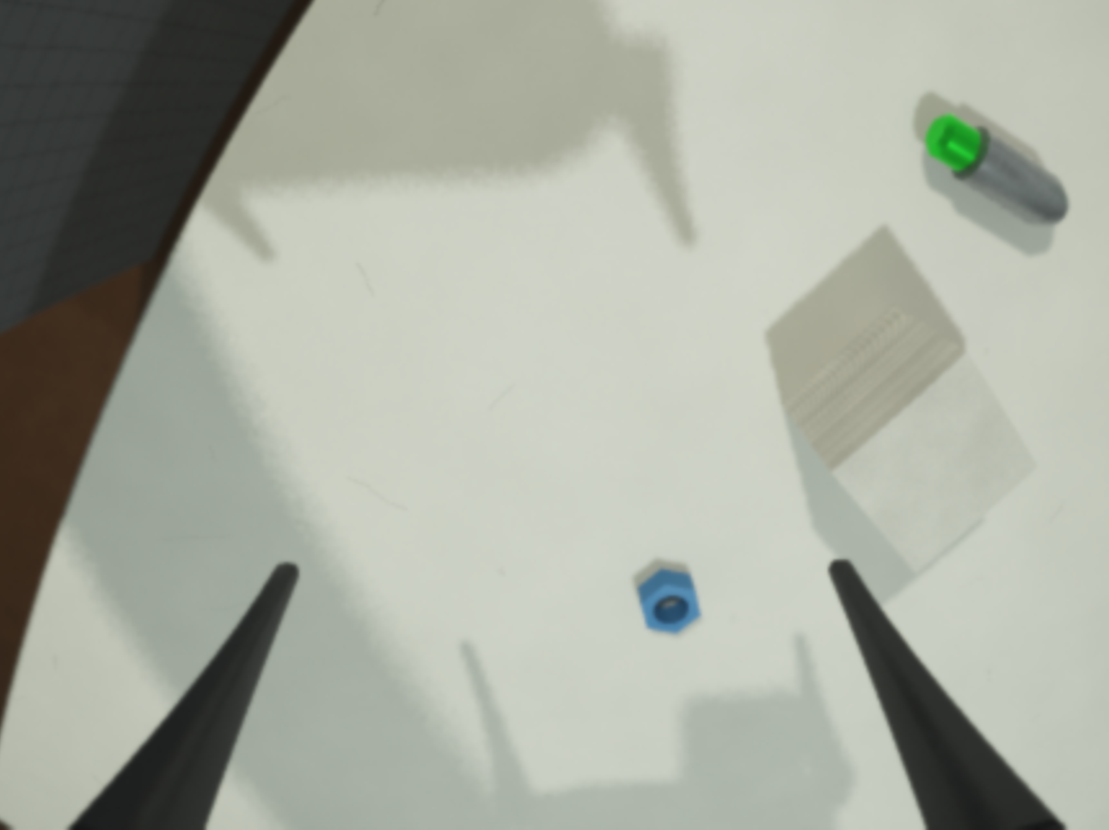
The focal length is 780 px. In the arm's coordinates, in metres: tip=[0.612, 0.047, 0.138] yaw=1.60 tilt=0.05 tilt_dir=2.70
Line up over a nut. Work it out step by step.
Nut: at (674, 612)
Going straight down, the gripper lands at: (555, 402)
Gap right in the image ≈ 0.042 m
Gap up in the image ≈ -0.078 m
Image right, in the arm's axes = (cos(yaw), sin(yaw)) = (cos(1.60), sin(1.60)) = (-0.029, 1.000)
Image up, in the arm's axes = (-sin(yaw), cos(yaw)) = (-1.000, -0.029)
Move = gap right · image right + gap up · image up = 0.042 · (-0.029, 1.000) + (-0.078) · (-1.000, -0.029) = (0.077, 0.044) m
New position = tip + move = (0.612, 0.047) + (0.077, 0.044) = (0.689, 0.091) m
Distance to move = √(0.077² + 0.044²) = 0.089 m
Lined up already (within 0.02 m)? 0.089 ≥ 0.02, so no
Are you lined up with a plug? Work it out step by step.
Plug: at (999, 171)
Going straight down, the gripper lands at: (555, 402)
Gap right in the image ≈ 0.130 m
Gap up in the image ≈ 0.077 m
Image right, in the arm's axes = (cos(yaw), sin(yaw)) = (cos(1.60), sin(1.60)) = (-0.029, 1.000)
Image up, in the arm's axes = (-sin(yaw), cos(yaw)) = (-1.000, -0.029)
Move = gap right · image right + gap up · image up = 0.130 · (-0.029, 1.000) + 0.077 · (-1.000, -0.029) = (-0.081, 0.128) m
New position = tip + move = (0.612, 0.047) + (-0.081, 0.128) = (0.531, 0.175) m
Distance to move = √((-0.081)² + 0.128²) = 0.151 m
Lined up (within 0.02 m)? 0.151 ≥ 0.02, so no
